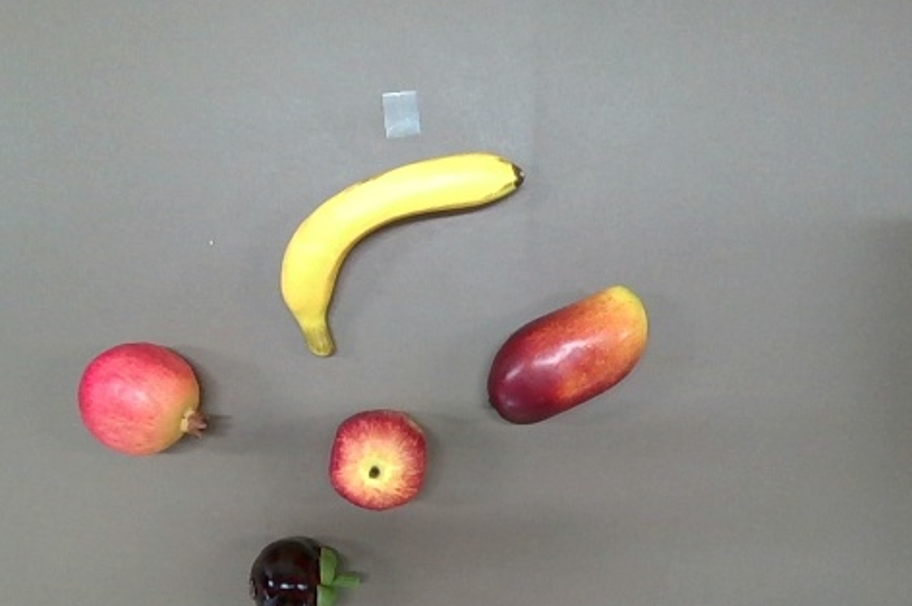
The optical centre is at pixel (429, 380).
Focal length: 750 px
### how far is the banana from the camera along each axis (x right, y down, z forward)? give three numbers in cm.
(2.0, -13.3, 49.7)

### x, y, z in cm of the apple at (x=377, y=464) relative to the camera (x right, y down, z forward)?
(-3.4, 5.5, 49.7)

